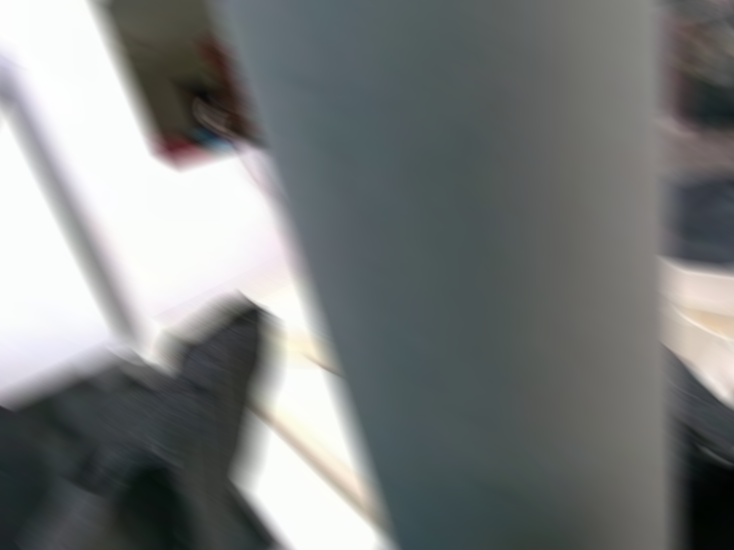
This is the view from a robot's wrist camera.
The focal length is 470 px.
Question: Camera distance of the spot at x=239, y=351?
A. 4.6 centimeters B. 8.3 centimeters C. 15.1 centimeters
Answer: B

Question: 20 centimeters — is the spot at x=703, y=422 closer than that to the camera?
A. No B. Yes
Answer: B

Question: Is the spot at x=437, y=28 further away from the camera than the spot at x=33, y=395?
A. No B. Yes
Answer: A

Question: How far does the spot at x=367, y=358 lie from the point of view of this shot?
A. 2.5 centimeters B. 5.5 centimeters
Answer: B

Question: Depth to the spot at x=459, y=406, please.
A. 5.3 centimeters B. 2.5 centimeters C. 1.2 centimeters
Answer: A

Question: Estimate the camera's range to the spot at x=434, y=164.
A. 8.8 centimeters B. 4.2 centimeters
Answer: B

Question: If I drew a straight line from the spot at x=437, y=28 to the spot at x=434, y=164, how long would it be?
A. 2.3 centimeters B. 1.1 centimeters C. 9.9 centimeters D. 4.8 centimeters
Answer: B

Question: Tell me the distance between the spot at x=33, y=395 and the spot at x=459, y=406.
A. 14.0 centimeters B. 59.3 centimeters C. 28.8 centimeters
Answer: B

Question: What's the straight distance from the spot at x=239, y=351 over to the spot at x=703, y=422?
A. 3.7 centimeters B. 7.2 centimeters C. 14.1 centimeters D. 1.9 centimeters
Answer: B

